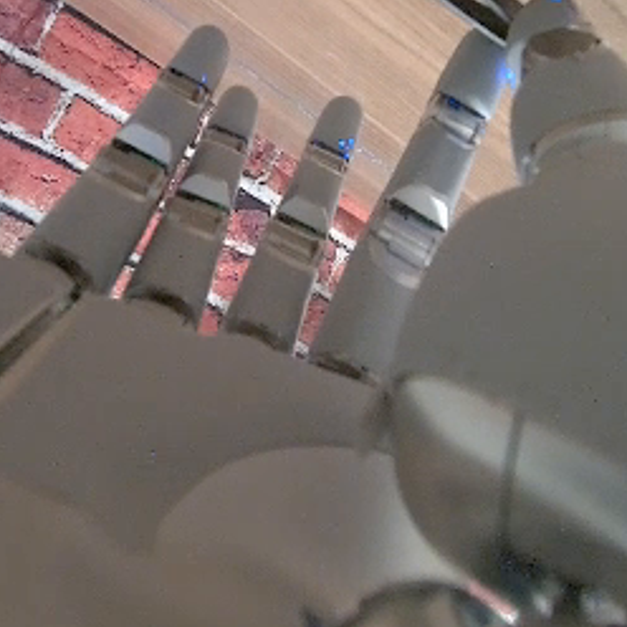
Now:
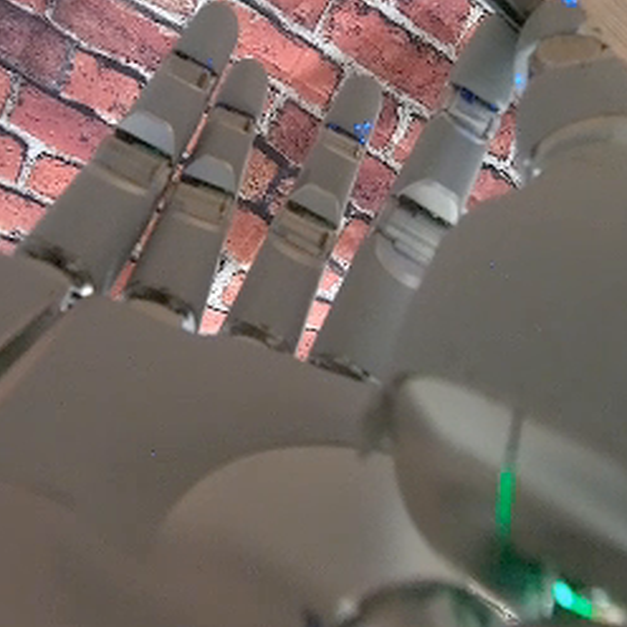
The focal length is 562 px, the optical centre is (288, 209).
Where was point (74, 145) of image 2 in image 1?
out of view
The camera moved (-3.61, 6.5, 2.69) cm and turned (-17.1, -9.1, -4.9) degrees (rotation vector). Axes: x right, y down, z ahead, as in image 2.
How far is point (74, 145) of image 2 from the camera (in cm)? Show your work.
Match in image 1: out of view, so can't triangulate
Estimated depth ≈ 70.1 cm
